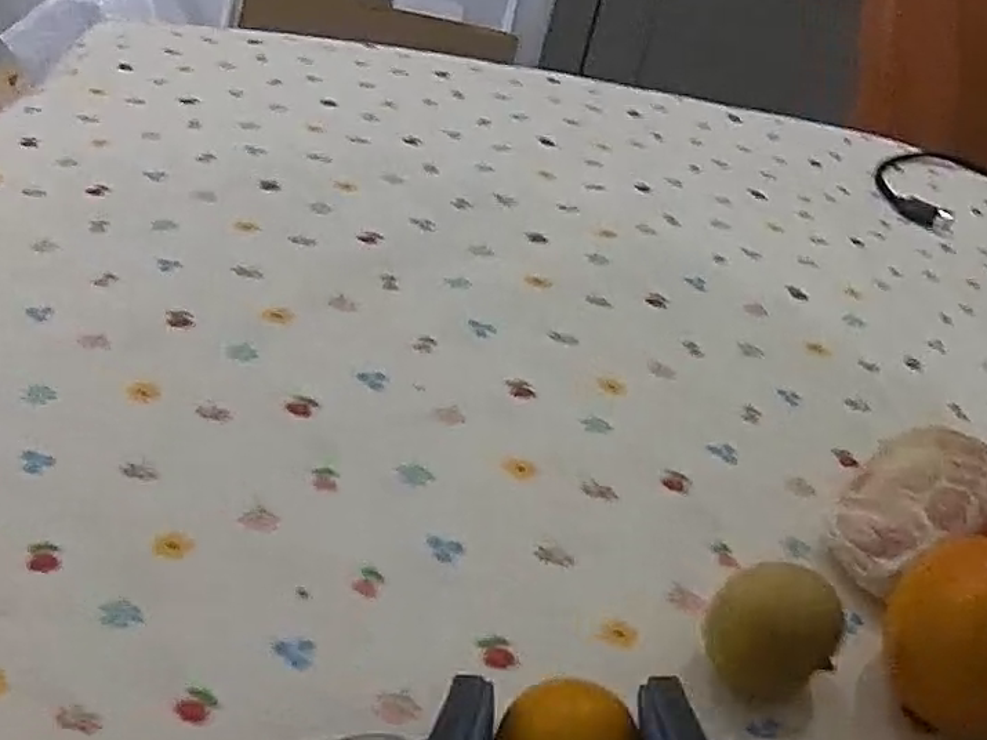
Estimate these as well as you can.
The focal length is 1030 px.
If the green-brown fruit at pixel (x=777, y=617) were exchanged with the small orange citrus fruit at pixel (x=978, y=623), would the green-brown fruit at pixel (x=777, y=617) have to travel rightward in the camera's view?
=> Yes.
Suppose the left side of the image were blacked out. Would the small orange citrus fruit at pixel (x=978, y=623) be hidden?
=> No.
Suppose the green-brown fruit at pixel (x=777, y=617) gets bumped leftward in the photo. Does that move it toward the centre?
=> Yes.
